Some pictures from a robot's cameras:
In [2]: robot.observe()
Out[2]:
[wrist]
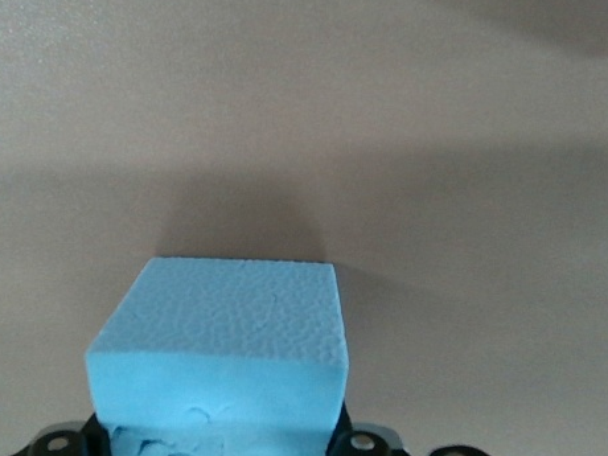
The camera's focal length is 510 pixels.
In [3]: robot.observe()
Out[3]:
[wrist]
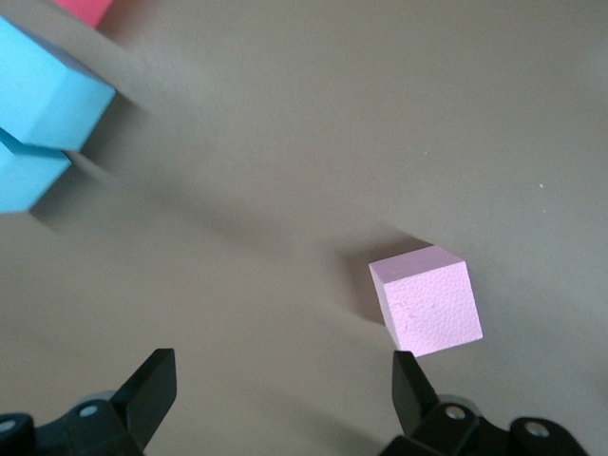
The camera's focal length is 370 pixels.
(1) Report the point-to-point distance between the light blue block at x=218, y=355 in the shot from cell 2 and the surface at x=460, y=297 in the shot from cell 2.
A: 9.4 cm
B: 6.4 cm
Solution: A
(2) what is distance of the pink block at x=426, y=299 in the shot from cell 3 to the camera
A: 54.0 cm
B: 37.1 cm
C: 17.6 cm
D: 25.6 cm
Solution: D
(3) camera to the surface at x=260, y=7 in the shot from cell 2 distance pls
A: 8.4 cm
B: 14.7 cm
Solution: B
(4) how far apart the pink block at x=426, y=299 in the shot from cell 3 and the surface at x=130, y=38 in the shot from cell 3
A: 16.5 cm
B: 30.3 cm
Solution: B
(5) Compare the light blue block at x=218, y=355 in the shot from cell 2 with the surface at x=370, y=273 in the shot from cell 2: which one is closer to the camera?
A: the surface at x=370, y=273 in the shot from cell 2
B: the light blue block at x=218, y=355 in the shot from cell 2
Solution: B
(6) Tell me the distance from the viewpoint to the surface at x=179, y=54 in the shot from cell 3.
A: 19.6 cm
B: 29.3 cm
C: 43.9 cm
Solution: B
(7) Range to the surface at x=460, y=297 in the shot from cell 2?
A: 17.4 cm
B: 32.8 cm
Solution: A
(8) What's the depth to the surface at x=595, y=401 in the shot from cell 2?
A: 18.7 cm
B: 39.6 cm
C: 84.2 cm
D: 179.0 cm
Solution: A
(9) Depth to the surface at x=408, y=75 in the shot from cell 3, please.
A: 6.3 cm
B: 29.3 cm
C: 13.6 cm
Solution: B
